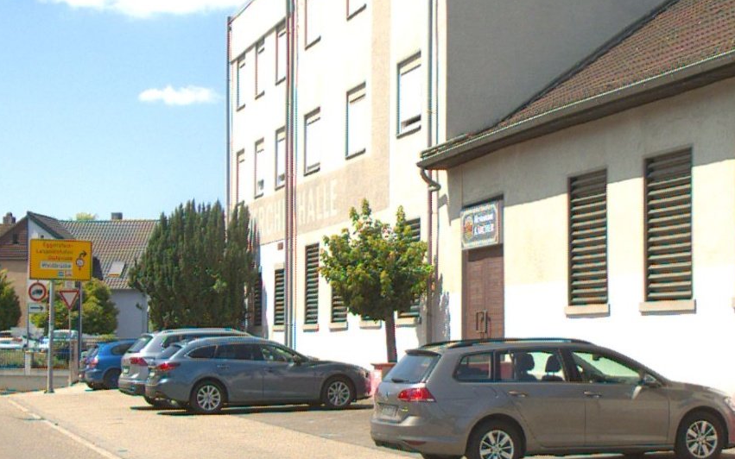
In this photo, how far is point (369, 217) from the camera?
32715 millimetres

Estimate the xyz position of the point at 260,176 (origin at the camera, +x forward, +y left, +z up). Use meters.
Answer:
(42.94, 3.30, 1.55)

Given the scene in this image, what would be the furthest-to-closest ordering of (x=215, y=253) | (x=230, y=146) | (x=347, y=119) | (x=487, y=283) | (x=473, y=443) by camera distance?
(x=230, y=146) > (x=215, y=253) > (x=347, y=119) > (x=487, y=283) > (x=473, y=443)

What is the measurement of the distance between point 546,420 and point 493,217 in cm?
1048

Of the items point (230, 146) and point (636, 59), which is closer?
point (636, 59)

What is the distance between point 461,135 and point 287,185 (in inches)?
456

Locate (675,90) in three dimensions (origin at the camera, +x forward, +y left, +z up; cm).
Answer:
(1972, -429, 185)

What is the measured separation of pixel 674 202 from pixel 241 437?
728cm

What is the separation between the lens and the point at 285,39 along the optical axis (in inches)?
1593

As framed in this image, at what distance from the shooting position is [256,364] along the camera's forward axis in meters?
28.3

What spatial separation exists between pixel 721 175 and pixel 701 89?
4.21ft

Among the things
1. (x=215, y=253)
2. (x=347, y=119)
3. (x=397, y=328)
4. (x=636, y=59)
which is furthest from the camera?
(x=215, y=253)

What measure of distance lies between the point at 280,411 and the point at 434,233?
4.84 metres

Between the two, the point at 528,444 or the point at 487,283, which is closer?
the point at 528,444

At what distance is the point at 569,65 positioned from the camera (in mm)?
29358

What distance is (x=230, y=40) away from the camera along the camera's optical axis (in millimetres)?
46200

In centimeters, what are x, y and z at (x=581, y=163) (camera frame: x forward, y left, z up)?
(2285, -347, 102)

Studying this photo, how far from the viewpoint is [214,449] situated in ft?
62.0

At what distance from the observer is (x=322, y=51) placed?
1441 inches

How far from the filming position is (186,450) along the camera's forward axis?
19015mm

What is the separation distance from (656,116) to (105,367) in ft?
85.0

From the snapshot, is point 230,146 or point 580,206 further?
point 230,146

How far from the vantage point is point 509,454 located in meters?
15.5
